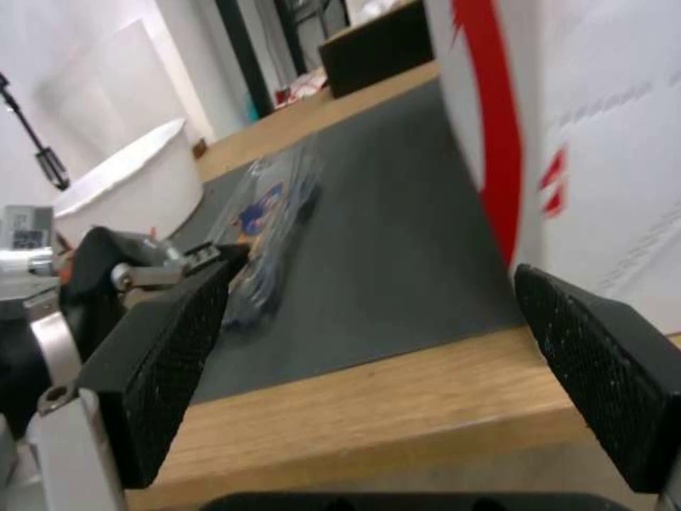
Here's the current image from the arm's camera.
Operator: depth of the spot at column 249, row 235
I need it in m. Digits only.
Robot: 0.351
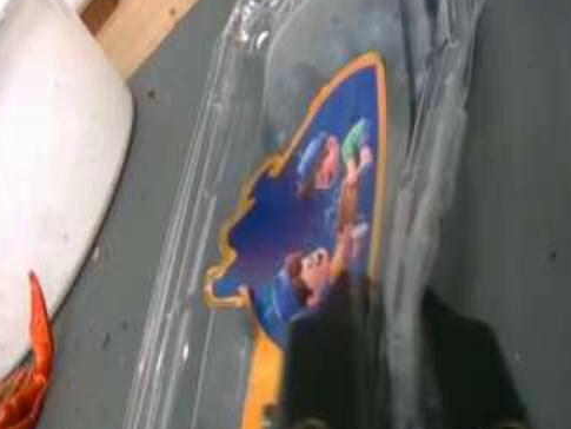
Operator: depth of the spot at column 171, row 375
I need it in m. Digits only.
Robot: 0.210
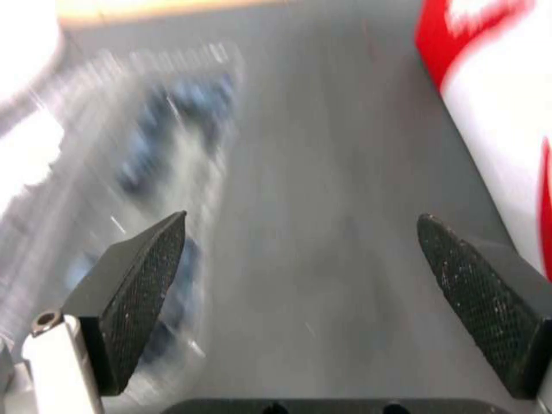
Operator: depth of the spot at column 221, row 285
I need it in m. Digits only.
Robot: 0.156
